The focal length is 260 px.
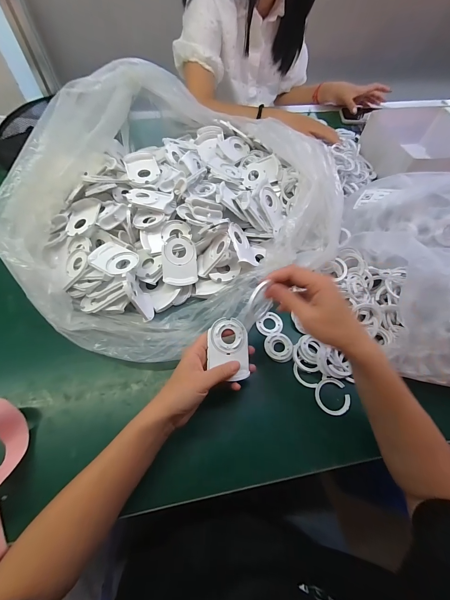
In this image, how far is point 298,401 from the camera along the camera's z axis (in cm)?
39.3

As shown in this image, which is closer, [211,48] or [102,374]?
[102,374]

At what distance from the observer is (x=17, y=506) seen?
1.005ft

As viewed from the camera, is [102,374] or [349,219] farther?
[349,219]

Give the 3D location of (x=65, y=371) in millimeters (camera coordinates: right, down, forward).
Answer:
(-243, 108, 394)

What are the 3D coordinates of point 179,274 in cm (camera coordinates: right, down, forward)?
(-7.7, -4.3, 44.0)

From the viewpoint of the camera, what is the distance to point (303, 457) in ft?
1.18

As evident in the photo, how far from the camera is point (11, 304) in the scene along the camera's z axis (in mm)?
449

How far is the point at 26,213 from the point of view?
16.24 inches

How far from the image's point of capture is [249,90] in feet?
2.74

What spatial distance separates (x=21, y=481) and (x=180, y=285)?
0.33 m

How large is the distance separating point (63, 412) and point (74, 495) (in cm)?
12.6

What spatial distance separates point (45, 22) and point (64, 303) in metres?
1.49

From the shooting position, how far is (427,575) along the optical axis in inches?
10.66

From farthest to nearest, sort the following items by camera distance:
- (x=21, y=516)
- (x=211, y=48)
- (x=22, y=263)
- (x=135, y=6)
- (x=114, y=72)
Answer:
(x=135, y=6) > (x=211, y=48) > (x=114, y=72) > (x=22, y=263) > (x=21, y=516)

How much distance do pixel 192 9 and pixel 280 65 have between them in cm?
31.9

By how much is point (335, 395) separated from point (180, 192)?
42.3 cm

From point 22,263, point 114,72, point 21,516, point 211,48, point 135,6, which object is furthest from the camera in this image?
point 135,6

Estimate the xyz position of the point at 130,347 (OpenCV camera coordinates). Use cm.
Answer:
(-14.3, 7.2, 39.1)

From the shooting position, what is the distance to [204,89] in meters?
0.70

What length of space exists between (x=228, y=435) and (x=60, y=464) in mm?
216

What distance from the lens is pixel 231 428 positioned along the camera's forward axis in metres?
0.36
